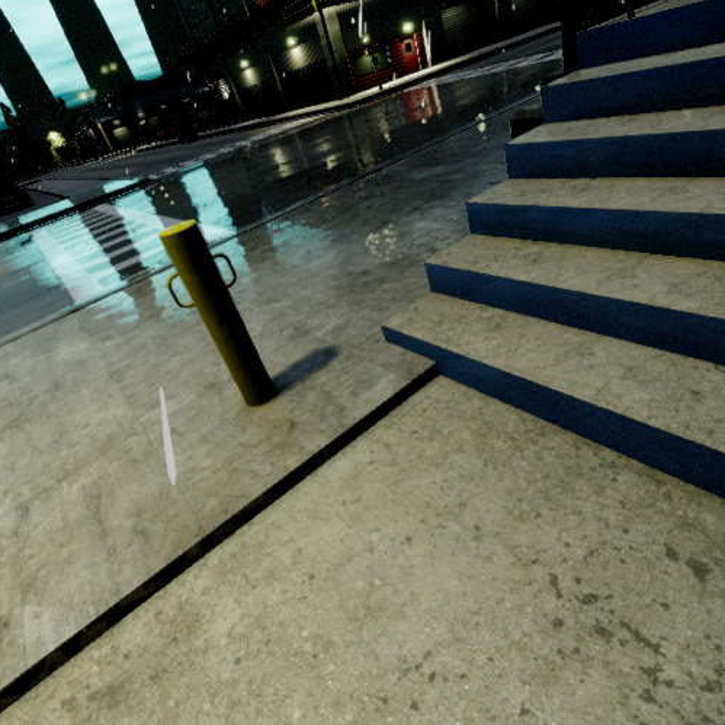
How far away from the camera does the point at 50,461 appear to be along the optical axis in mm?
3215

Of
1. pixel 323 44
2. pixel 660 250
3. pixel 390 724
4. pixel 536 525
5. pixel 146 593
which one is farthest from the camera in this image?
pixel 323 44

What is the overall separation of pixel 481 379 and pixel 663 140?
68.1 inches

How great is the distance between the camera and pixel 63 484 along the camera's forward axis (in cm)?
295

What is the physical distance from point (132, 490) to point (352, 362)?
4.99ft

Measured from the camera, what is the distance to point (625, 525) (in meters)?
1.84

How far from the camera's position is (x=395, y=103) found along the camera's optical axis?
65.8 feet

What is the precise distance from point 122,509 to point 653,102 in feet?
13.5

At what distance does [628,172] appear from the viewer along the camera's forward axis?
112 inches

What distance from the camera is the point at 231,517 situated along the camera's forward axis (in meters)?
2.33

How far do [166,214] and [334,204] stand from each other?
7251mm

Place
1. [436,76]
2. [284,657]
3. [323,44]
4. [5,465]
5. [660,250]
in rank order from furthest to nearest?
1. [323,44]
2. [436,76]
3. [5,465]
4. [660,250]
5. [284,657]

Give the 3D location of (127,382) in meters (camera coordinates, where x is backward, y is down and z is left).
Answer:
(-3.89, 0.16, 1.95)

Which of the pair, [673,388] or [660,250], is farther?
[660,250]

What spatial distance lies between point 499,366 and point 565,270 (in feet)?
2.33

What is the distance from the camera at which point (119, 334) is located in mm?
4874

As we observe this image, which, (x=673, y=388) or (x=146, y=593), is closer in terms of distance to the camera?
(x=673, y=388)

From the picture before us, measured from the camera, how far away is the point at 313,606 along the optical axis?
6.34ft

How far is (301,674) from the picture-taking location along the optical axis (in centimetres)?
173

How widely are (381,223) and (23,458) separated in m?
4.18

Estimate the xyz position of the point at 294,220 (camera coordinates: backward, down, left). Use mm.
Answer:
(-6851, -2132, 1009)

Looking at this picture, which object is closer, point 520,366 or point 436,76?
point 520,366

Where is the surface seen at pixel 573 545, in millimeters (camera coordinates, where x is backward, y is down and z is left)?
(-1832, 709, -822)
